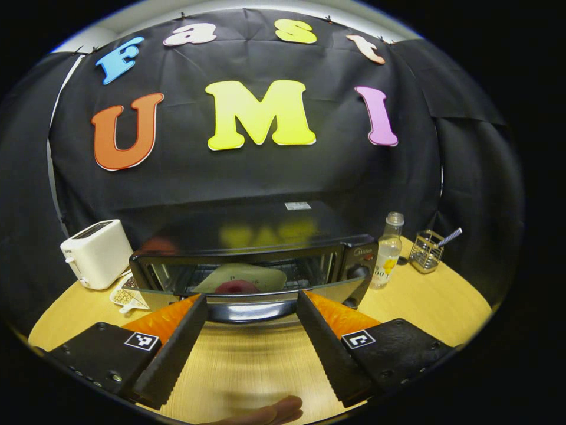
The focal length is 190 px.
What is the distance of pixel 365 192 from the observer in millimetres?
629

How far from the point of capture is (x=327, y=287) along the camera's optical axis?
16.0cm

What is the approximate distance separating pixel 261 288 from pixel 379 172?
599mm

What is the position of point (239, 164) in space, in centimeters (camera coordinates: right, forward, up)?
(-12.5, 53.1, 16.1)

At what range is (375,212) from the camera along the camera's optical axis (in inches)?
25.91

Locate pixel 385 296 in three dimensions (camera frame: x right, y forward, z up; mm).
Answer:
(231, 326, -199)

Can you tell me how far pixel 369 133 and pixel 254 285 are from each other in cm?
65.7

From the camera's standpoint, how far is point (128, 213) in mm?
462

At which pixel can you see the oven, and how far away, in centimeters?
(255, 260), 20.0 centimeters

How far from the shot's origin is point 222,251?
19.7 cm

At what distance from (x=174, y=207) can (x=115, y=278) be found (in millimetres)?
306

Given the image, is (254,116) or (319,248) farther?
(254,116)

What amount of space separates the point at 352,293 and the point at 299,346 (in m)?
0.132

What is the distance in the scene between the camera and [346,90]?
0.557 meters

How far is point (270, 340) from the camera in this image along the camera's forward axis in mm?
244

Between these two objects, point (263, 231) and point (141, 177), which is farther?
point (141, 177)

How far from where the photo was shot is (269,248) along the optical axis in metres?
0.206

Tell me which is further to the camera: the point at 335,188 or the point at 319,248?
the point at 335,188
